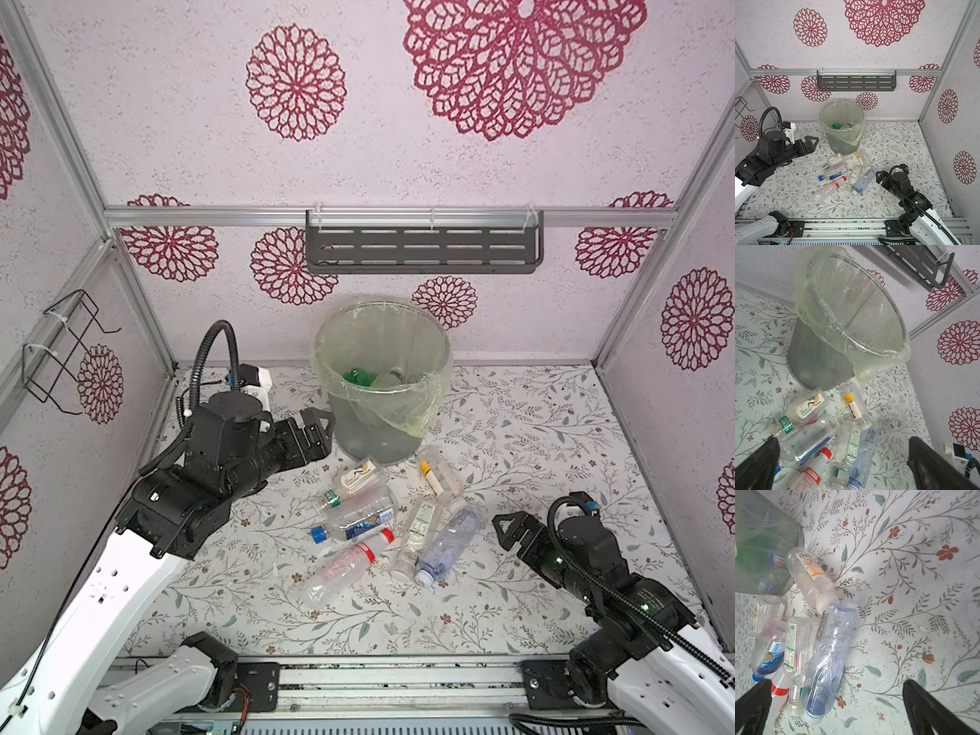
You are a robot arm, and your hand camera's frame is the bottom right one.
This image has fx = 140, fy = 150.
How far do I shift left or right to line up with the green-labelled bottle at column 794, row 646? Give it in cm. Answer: For the green-labelled bottle at column 794, row 646: 7.1 cm left.
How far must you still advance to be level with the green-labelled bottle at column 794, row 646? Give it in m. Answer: 0.118 m.
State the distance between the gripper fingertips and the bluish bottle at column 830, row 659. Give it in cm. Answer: Close to 10.3 cm.
